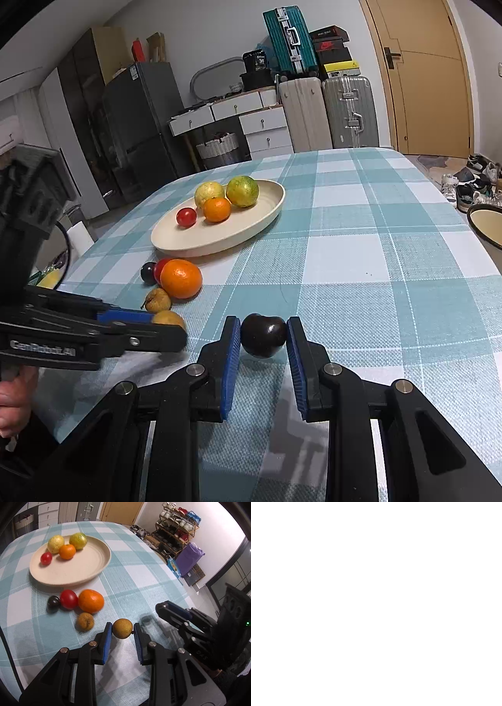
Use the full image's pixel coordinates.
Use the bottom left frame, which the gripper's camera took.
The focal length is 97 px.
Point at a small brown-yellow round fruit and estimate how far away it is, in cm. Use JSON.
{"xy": [122, 630], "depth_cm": 10.9}
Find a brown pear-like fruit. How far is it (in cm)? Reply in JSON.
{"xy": [85, 622], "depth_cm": 11.8}
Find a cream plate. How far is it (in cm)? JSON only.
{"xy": [88, 564], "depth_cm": 19.7}
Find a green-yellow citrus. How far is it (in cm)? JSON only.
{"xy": [78, 541], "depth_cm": 18.1}
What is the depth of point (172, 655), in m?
0.063
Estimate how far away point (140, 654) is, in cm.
7.1
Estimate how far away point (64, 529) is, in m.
0.270
